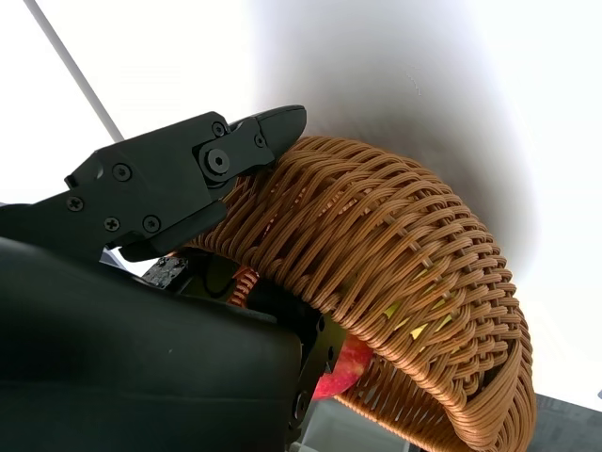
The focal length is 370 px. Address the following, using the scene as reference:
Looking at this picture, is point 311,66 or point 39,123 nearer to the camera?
point 311,66

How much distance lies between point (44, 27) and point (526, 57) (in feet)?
0.973

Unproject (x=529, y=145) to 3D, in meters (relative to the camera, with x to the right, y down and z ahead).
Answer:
(0.107, -0.039, 0.174)

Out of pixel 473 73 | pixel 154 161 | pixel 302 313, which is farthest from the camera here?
pixel 473 73

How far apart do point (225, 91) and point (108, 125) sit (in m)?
0.144

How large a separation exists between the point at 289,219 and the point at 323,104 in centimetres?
11.6

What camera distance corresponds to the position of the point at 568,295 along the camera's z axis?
0.786 ft

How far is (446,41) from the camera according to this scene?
15.5cm

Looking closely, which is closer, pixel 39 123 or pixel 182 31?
pixel 182 31

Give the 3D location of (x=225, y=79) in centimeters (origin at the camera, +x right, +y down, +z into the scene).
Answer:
(-4.7, -8.9, 22.1)

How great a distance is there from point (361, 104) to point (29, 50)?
0.263 metres

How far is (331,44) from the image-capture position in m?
0.177

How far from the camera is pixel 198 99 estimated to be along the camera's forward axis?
24.3 centimetres

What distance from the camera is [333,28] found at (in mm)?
171

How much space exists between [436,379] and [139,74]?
253mm

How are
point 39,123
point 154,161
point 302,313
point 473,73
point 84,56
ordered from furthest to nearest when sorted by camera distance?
point 39,123 → point 84,56 → point 473,73 → point 302,313 → point 154,161

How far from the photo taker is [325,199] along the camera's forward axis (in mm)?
110

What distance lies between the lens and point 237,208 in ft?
0.387

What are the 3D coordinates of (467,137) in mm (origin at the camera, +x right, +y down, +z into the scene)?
(82, -45, 184)

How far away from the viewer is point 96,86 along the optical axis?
0.278 meters

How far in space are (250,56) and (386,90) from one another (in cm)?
7.6

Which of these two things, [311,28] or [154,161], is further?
[311,28]

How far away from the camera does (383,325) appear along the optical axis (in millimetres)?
105
